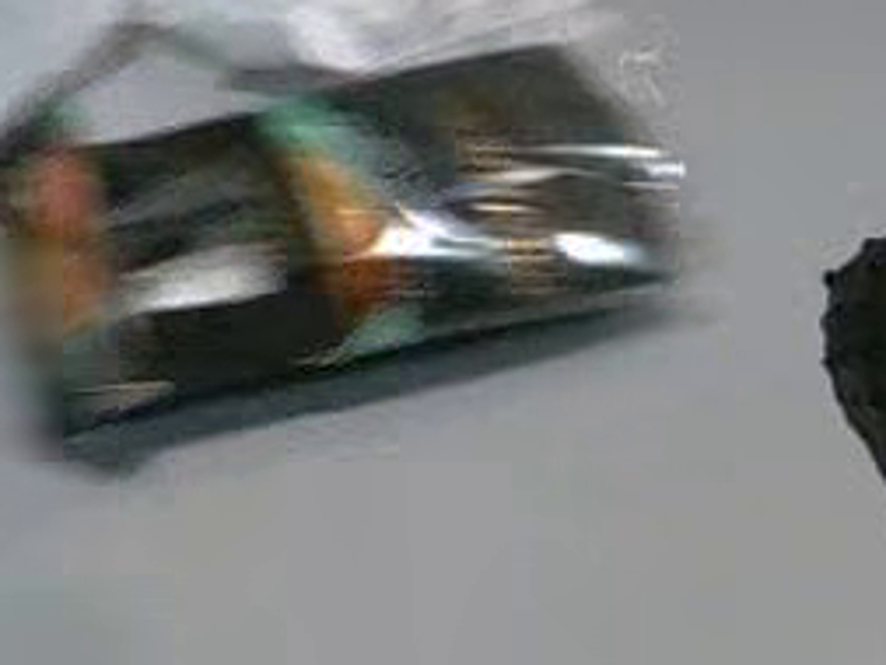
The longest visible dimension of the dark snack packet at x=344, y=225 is ten centimetres.
